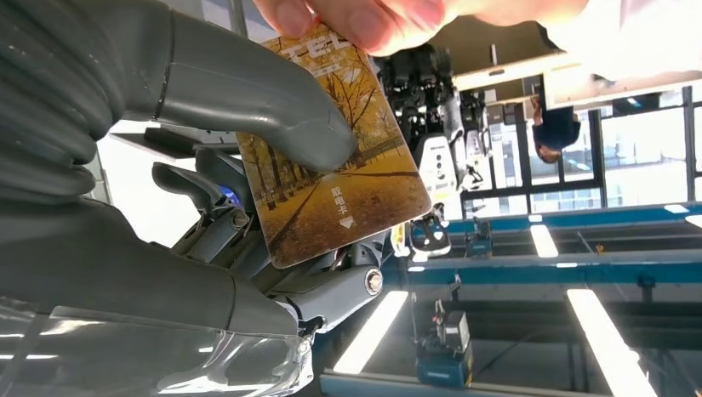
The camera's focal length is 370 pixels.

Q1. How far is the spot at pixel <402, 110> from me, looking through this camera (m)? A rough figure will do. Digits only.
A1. 1.9

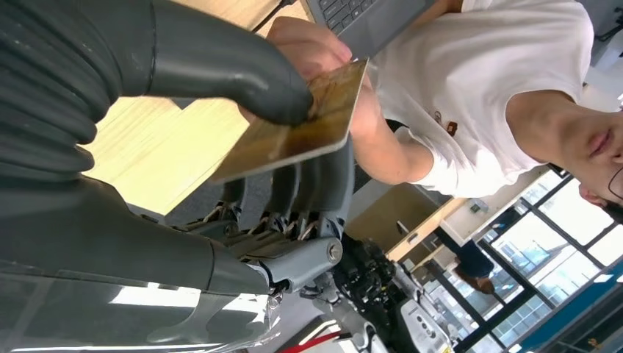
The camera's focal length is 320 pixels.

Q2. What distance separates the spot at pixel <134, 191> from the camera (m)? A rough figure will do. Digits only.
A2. 0.5

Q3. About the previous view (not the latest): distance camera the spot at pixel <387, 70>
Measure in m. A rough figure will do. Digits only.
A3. 1.9

